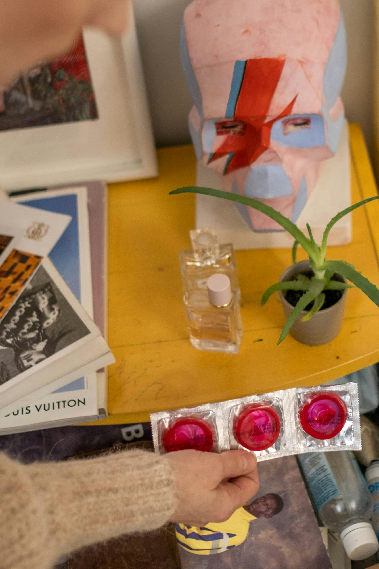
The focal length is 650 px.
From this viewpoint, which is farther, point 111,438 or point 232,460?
point 111,438

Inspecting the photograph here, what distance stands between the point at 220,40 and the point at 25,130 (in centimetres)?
39

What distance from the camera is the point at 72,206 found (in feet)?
3.28

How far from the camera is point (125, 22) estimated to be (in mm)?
303

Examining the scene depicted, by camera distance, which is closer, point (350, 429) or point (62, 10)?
point (62, 10)

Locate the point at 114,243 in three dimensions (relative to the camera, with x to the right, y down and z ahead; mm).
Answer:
(-112, -62, 989)

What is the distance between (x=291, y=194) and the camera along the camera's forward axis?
2.59ft

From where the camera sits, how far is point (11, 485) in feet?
1.77

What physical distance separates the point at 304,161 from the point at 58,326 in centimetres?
37

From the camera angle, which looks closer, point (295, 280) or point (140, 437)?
point (295, 280)

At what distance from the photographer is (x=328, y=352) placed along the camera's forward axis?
0.82 m

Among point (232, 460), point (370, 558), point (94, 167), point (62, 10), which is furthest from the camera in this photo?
point (94, 167)

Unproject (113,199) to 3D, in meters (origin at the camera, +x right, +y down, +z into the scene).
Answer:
(-0.12, -0.13, 1.05)

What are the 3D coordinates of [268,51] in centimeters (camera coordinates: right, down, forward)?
(9, -26, 72)

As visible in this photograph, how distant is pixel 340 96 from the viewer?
107 cm

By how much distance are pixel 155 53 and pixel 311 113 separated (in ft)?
1.22

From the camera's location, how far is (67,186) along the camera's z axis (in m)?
1.04

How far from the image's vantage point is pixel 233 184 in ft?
2.71

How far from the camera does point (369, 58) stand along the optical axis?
3.35 feet

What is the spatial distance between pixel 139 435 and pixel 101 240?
0.28 metres

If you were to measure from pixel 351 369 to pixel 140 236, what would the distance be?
0.38 metres

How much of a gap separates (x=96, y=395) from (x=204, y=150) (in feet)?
1.07

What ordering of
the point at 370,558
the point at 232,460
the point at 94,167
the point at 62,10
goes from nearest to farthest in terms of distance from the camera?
1. the point at 62,10
2. the point at 232,460
3. the point at 370,558
4. the point at 94,167
